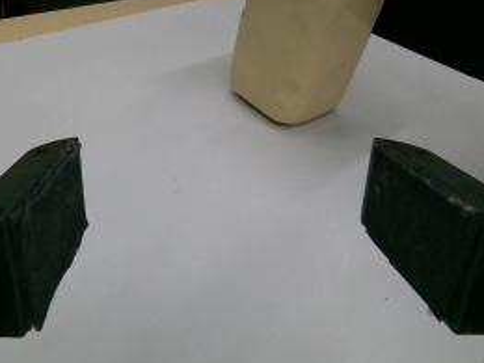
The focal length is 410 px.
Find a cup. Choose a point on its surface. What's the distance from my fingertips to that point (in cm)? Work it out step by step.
Where the fingertips would meet: at (235, 171), depth ≈ 11.2 cm
Cup: at (309, 13), depth ≈ 27.5 cm
Ahead = object depth - fingertip depth = 27.5 - 11.2 = 16.3 cm
Right of the fingertips ≈ 6.6 cm
Down from the fingertips ≈ -10.4 cm
Distance = √(ahead² + right² + down²) = √(16.3² + 6.6² + (-10.4)²) = 20.4 cm
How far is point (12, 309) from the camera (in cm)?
7.1
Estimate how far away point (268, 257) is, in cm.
23.6
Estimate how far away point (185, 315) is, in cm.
20.3
